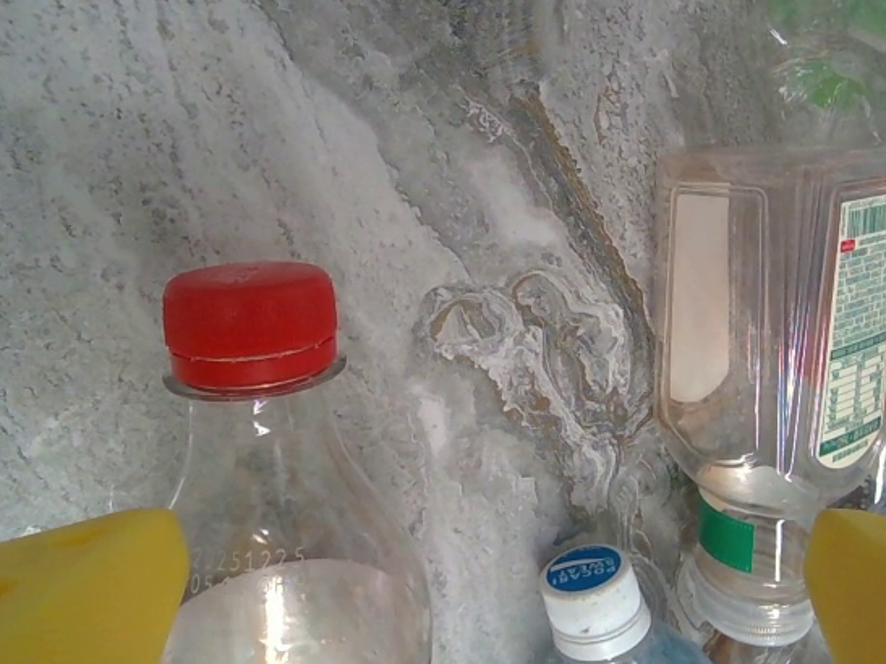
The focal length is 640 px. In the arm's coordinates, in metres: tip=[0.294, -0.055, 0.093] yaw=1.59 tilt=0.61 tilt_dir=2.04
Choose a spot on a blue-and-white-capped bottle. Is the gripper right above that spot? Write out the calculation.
Blue-and-white-capped bottle: at (608, 611)
Spot straight below the gripper: (323, 393)
Offset right in the picture ≈ 0.072 m
Offset up in the picture ≈ -0.072 m
Picture right, in the arm's axes = (cos(yaw), sin(yaw)) = (cos(1.59), sin(1.59)) = (-0.019, 1.000)
Picture up, in the arm's axes = (-sin(yaw), cos(yaw)) = (-1.000, -0.019)
Move = offset right × picture right + offset up × picture up = 0.072 × (-0.019, 1.000) + (-0.072) × (-1.000, -0.019) = (0.071, 0.073) m
New position = tip + move = (0.294, -0.055) + (0.071, 0.073) = (0.365, 0.018) m
Distance to move = √(0.071² + 0.073²) = 0.102 m
Lined up (within 0.02 m)? 0.102 ≥ 0.02, so no
